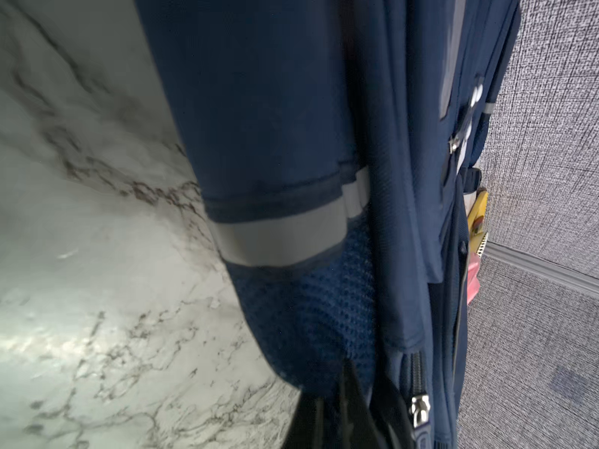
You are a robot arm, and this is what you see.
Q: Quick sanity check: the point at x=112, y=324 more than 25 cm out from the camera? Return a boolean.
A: False
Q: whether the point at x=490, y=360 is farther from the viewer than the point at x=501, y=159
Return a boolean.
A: True
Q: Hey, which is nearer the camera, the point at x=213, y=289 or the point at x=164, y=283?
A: The point at x=164, y=283
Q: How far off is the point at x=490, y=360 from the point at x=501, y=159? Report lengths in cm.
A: 58.3 cm
